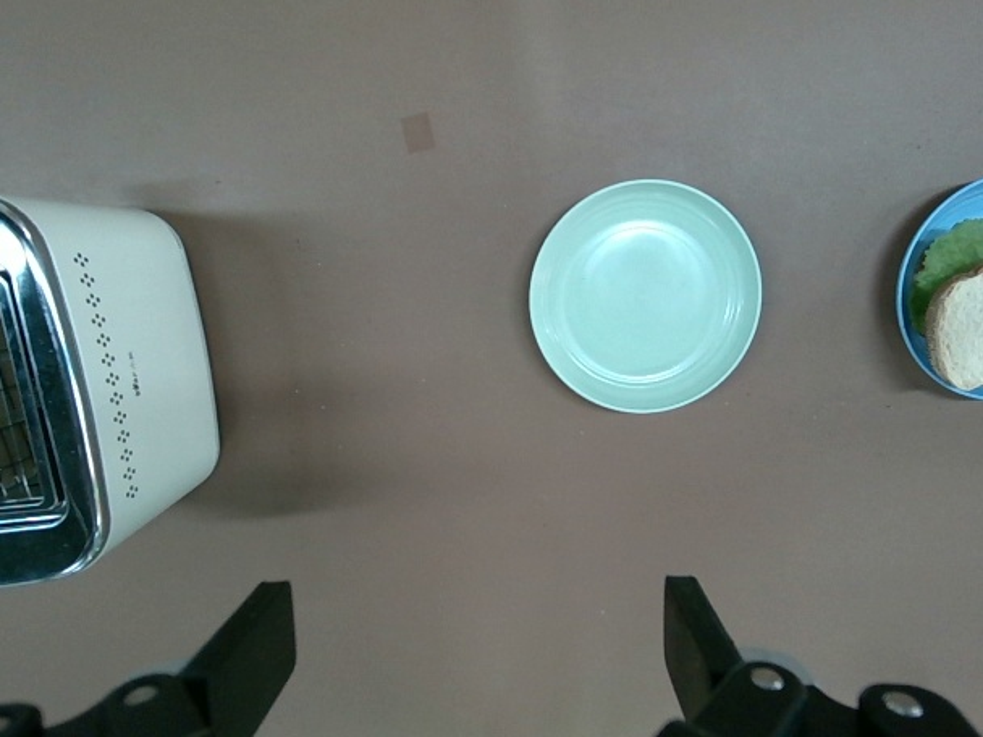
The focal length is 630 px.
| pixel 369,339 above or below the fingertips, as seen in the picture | above |
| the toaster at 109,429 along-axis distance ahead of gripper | 24.0 centimetres |
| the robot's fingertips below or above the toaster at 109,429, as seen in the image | below |
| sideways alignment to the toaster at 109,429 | 26.0 centimetres left |
